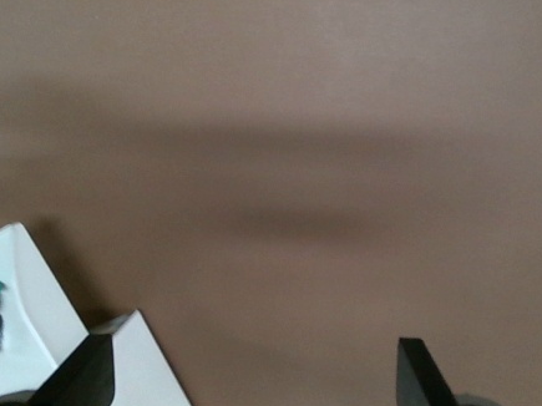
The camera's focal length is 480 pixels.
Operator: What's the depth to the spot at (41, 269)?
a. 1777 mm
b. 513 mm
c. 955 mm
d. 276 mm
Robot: b.
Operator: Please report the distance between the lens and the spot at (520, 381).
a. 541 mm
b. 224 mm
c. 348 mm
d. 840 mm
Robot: a.
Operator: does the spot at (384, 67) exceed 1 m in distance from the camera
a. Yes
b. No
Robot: b.
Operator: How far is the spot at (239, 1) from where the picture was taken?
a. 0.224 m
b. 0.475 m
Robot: b.
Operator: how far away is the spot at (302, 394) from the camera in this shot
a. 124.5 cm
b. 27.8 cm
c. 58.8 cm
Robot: c.
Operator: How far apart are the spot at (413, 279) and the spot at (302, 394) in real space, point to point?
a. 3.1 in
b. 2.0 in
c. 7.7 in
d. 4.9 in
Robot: c.
